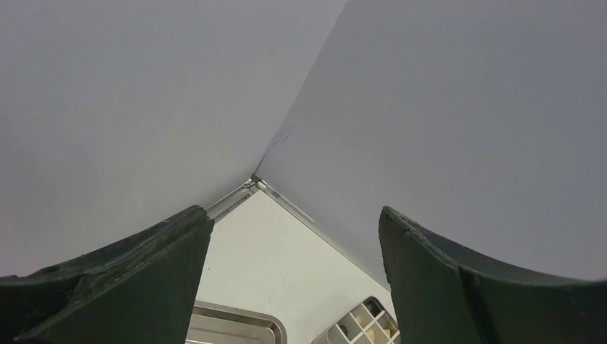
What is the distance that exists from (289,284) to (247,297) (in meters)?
0.104

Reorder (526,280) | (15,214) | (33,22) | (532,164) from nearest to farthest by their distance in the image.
(526,280) < (33,22) < (15,214) < (532,164)

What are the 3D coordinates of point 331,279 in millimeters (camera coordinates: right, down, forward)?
(69, 244, 729)

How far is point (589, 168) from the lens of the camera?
20.92 inches

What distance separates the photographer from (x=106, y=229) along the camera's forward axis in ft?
1.409

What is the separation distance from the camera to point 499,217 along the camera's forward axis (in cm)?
63.5

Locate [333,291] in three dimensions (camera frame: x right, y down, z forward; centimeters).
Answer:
(7.2, 26.3, 70.7)

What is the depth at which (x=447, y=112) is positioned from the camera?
599 mm

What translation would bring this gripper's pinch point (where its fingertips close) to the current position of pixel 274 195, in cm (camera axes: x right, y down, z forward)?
(-7.1, 3.7, 71.5)

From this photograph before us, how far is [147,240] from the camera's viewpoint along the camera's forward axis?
98mm

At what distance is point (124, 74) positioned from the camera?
282 millimetres

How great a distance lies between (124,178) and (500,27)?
617 millimetres

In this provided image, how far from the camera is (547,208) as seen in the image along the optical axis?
0.587m

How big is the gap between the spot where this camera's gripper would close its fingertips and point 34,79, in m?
0.217

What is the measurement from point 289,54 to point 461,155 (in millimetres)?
392

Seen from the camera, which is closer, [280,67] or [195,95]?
[195,95]

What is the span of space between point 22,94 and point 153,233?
0.205m

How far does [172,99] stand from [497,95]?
0.540 meters

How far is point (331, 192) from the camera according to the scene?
0.800 meters

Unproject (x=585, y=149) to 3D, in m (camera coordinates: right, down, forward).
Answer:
(0.485, -0.045, 0.523)

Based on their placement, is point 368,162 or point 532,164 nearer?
point 532,164

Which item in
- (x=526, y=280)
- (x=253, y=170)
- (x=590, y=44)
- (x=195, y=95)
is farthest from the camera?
(x=253, y=170)

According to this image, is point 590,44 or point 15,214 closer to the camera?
point 15,214

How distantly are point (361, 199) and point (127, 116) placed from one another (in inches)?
22.38

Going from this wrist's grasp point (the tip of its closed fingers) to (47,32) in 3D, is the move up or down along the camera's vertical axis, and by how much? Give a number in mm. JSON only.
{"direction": "up", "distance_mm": 114}

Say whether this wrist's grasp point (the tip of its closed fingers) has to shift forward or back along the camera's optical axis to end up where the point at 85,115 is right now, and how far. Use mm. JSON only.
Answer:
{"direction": "forward", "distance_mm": 127}

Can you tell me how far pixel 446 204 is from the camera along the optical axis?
0.675 m
